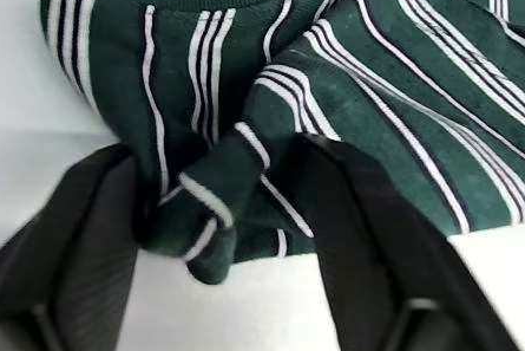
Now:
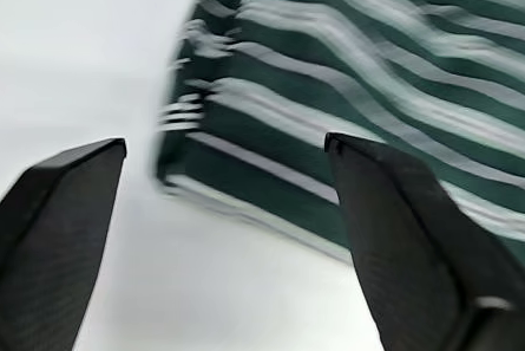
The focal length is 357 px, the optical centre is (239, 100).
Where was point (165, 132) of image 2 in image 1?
moved
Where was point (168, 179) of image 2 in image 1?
moved
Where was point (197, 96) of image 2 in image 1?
moved
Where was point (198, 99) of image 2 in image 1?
moved
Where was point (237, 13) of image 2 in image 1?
moved
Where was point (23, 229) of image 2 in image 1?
on the gripper
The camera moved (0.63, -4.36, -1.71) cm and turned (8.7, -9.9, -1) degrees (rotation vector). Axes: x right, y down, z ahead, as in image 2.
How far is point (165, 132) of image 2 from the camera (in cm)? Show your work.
Same point in image 1: it moved, so can't triangulate
Depth by eye ≈ 14.4 cm
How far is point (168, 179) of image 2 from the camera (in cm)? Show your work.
Same point in image 1: it moved, so can't triangulate
Depth by eye ≈ 13.8 cm
